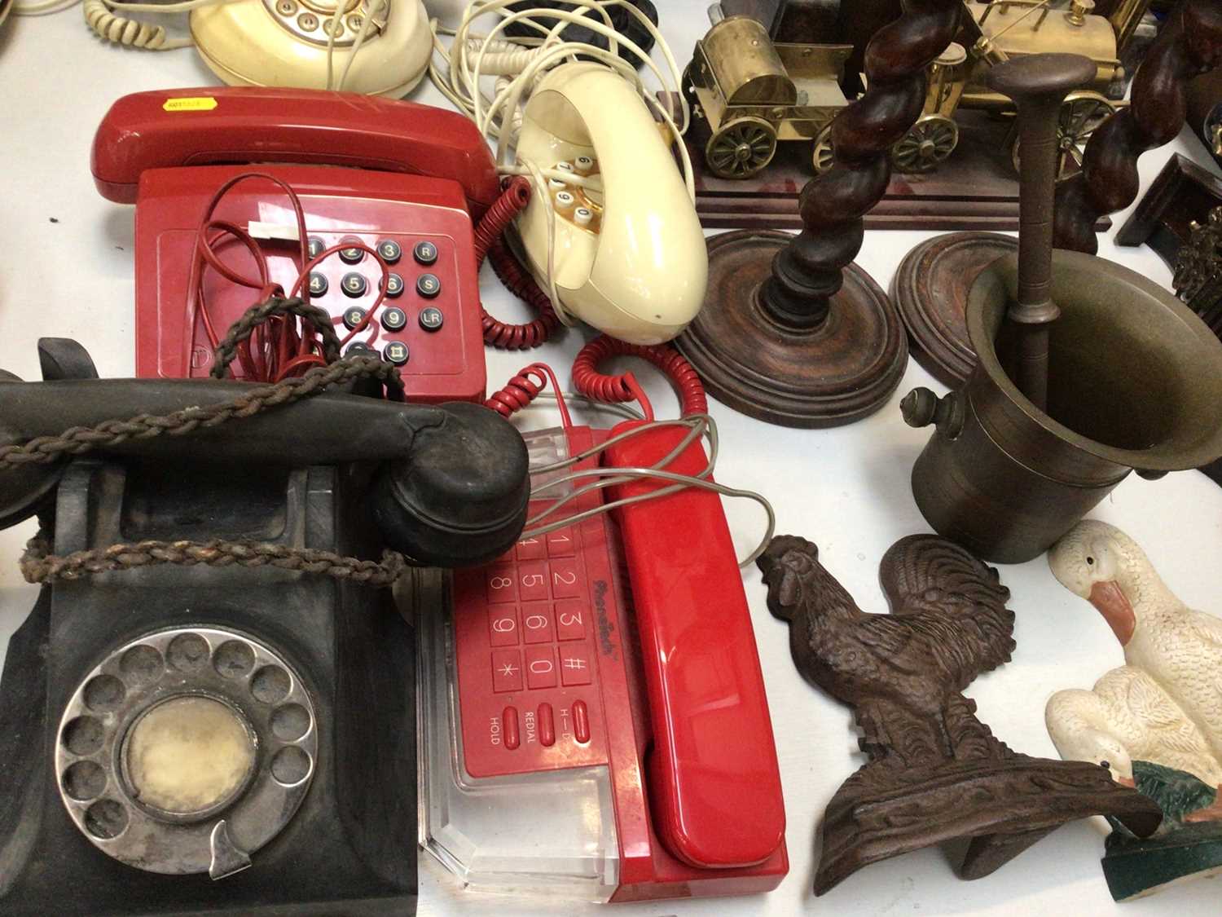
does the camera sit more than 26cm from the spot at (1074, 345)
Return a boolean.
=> true
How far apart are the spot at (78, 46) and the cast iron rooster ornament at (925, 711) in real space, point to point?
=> Taking depth into account, the spot at (78, 46) and the cast iron rooster ornament at (925, 711) are 59.1cm apart.
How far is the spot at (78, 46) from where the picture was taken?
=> From where the picture was taken, the spot at (78, 46) is about 73.3cm away.
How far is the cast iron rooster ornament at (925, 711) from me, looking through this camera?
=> The cast iron rooster ornament at (925, 711) sits 55.5cm from the camera.
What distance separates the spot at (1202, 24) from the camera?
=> Relative to the camera, the spot at (1202, 24) sits at a depth of 55.8cm.
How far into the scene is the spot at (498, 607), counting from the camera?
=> From the viewpoint of this photo, the spot at (498, 607) is 52.2cm away.
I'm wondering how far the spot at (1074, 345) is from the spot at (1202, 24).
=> The distance from the spot at (1202, 24) to the spot at (1074, 345) is 14.8cm.
